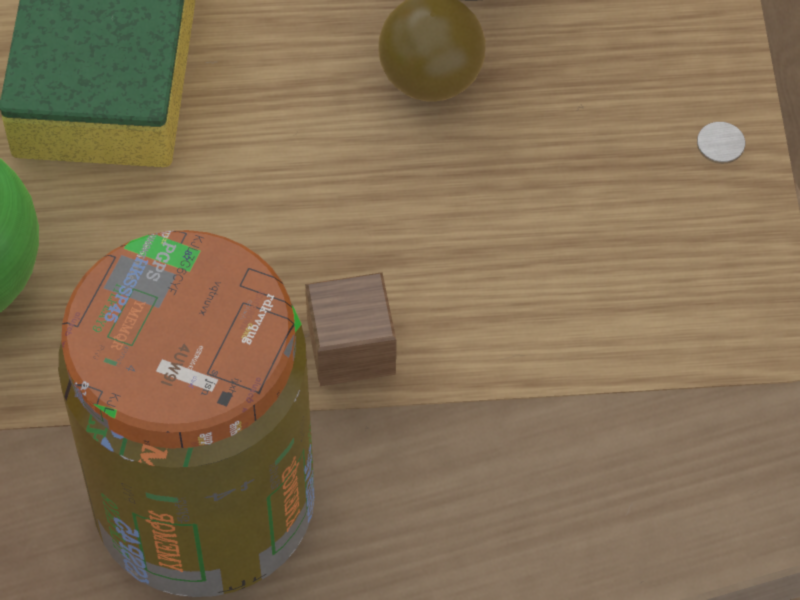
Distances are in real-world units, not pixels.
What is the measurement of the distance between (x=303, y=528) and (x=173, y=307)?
0.125m

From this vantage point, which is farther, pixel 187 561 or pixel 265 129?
pixel 265 129

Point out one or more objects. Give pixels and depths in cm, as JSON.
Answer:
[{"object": "ball", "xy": [431, 48], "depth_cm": 91.8}, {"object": "cube", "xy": [351, 329], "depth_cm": 86.4}]

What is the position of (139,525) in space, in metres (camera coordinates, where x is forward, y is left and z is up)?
(0.792, 0.088, -0.076)

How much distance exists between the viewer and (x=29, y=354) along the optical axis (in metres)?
0.892

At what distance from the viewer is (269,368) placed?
0.742m

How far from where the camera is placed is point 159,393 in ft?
2.419

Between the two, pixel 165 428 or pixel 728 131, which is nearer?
pixel 165 428

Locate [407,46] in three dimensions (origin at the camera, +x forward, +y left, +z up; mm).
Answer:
(920, -3, 99)

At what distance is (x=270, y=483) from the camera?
2.567 feet

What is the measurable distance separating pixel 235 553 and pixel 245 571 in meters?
0.018

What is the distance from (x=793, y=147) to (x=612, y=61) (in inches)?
23.48

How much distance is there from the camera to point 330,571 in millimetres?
848

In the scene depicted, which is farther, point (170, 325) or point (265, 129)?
point (265, 129)

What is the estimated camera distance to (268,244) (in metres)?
0.917

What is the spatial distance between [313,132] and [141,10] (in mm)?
83

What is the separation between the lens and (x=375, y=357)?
2.863 feet

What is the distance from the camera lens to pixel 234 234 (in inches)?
36.20
